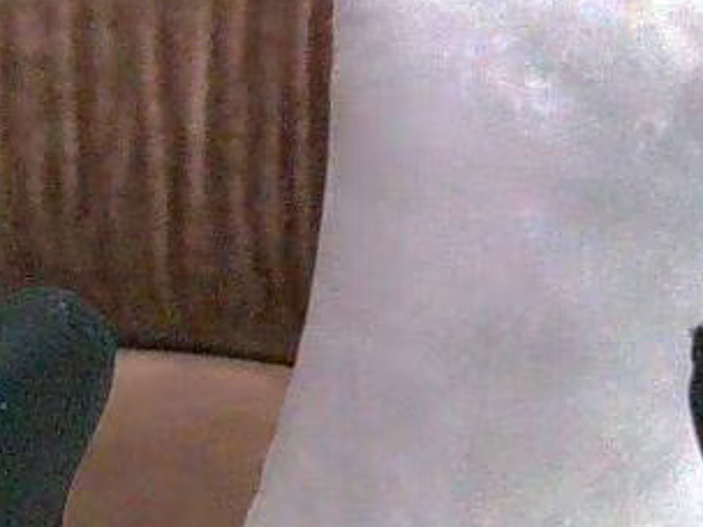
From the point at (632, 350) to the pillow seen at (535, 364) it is 1.9 inches.
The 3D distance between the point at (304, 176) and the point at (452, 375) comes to 10.6 inches.
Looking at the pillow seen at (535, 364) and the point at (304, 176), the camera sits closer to the pillow seen at (535, 364).
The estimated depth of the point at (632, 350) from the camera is 19.1 inches.
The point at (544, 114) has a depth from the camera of 19.0 inches.
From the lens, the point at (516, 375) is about 19.2 inches away.
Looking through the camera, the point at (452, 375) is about 19.5 inches away.
